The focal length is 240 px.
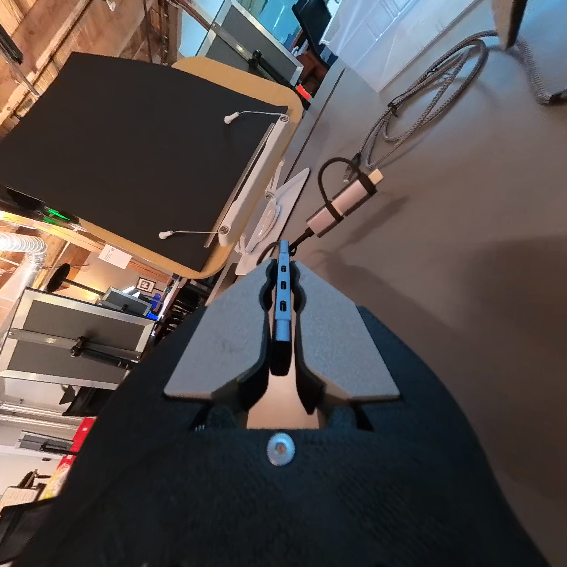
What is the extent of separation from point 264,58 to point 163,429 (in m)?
1.06

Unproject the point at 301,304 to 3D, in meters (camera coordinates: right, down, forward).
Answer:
(0.008, 0.009, 0.099)

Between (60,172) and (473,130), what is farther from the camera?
(60,172)

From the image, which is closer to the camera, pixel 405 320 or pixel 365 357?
pixel 365 357

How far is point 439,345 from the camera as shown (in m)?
0.12

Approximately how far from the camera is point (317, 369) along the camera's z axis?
7.0 centimetres

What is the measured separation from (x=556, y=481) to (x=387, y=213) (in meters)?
0.18

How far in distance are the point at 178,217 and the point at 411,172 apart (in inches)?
11.38

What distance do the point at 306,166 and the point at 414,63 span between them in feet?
0.71

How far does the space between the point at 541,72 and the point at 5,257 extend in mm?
6112

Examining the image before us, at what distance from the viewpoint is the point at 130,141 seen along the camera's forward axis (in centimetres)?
37.1

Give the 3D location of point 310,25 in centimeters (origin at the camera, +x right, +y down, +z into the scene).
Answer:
(23.6, -222.4, 205.3)

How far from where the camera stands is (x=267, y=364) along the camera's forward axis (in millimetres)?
80

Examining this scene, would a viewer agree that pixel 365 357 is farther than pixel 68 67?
No

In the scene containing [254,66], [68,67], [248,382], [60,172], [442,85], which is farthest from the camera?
[254,66]

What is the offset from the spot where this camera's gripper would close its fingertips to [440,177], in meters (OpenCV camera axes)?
(0.117, -0.064, 0.024)

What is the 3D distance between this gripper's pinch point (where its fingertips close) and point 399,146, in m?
0.19

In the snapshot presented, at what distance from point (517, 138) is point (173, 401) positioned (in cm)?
22.0

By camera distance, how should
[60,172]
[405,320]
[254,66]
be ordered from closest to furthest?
[405,320] → [60,172] → [254,66]

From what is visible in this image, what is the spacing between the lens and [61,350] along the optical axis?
0.65 metres

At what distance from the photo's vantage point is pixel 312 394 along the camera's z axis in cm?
7.2

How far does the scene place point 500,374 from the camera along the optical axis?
0.330ft

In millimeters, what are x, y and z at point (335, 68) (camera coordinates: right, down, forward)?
(144, -598, 663)

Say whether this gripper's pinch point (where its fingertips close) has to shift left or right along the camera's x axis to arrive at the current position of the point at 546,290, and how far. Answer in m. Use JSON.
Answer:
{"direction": "right", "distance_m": 0.111}

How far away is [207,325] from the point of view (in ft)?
0.28

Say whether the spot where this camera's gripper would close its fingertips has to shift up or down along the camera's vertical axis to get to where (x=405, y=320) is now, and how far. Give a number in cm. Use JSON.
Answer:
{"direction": "down", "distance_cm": 3.8}

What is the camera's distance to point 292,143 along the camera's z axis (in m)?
0.68
